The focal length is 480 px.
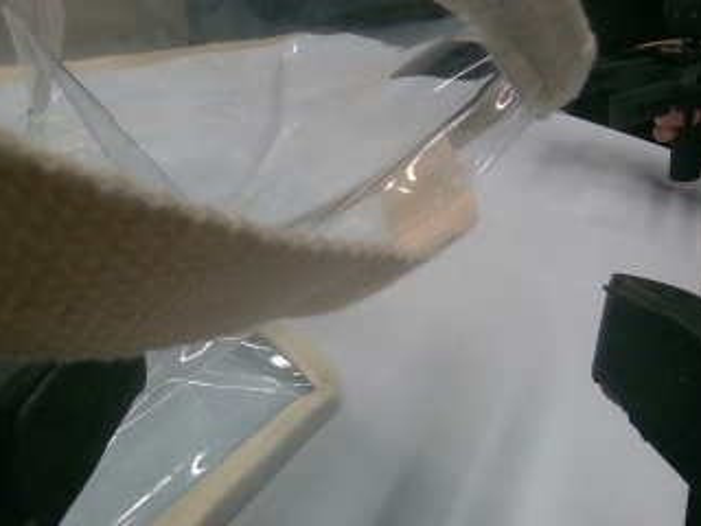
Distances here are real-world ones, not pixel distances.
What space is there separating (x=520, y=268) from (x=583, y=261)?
0.172 feet

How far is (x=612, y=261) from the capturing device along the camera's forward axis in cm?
32.3

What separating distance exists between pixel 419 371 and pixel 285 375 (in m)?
0.062

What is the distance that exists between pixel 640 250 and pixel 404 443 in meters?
0.257

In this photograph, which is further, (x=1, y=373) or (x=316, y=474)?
(x=316, y=474)

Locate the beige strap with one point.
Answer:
(75, 286)

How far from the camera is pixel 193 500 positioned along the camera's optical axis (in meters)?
0.136

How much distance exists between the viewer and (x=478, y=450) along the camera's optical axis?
18.6 centimetres

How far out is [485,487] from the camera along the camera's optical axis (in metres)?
0.174

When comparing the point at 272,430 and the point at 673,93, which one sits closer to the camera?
the point at 272,430

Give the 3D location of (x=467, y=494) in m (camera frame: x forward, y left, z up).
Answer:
(0.170, -0.041, -0.082)

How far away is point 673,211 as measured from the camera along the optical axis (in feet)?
1.353

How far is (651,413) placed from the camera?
3.05 inches

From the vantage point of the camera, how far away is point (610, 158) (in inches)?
19.35

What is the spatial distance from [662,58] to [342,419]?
0.390m

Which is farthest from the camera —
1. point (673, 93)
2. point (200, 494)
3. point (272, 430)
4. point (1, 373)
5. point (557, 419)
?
point (673, 93)

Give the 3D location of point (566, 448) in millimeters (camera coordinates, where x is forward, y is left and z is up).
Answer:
(196, -86, -74)

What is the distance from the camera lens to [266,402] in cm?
17.5
